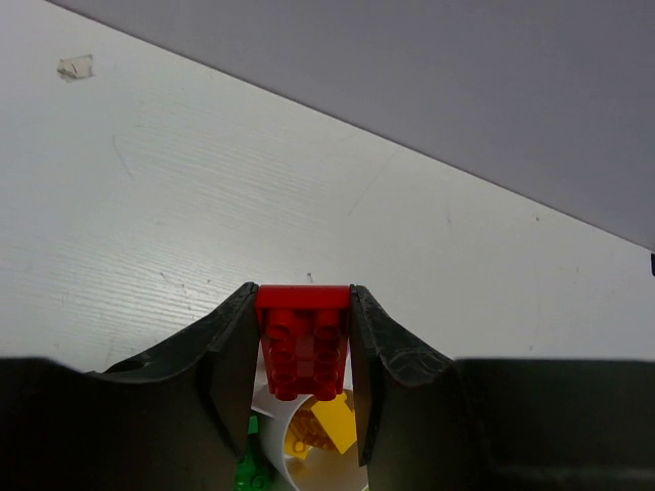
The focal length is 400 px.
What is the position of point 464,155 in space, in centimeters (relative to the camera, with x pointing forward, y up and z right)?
(43.7, 10.2, 15.7)

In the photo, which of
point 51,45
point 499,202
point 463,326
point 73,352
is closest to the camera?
point 73,352

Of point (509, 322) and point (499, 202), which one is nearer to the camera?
point (509, 322)

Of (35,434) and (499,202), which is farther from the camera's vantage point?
(499,202)

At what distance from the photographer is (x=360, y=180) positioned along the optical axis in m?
0.41

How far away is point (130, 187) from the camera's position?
0.33m

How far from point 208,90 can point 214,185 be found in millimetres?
94

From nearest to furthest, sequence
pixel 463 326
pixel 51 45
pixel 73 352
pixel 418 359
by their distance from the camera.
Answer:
pixel 418 359, pixel 73 352, pixel 51 45, pixel 463 326

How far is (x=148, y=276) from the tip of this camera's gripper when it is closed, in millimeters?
215

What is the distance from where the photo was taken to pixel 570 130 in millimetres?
367

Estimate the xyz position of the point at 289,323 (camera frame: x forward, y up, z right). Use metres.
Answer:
(0.133, -0.025, -0.010)

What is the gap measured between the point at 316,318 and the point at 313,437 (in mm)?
147

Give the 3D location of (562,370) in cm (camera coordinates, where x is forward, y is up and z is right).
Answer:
(3.3, -1.0, 2.0)

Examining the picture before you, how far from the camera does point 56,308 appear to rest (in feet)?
0.96

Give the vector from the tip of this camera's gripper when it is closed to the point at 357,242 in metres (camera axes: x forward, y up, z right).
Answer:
(0.242, 0.023, 0.042)

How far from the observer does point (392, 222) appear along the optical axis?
410 millimetres

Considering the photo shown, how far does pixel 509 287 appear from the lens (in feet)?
1.46

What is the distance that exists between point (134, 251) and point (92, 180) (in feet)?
0.22

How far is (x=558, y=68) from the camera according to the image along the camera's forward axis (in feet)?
1.01

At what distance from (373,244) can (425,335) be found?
4.02 inches

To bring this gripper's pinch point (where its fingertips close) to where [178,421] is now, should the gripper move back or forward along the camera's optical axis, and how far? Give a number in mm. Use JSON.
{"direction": "back", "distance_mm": 87}

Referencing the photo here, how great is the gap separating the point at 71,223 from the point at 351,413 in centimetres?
25.2

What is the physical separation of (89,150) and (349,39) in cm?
23.0

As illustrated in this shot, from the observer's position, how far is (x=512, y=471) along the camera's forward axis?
0.03m

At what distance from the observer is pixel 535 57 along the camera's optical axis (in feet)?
0.99

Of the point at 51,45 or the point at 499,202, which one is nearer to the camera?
the point at 51,45

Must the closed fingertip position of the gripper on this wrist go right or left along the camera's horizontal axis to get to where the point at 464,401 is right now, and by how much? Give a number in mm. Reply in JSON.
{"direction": "right", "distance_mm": 20}
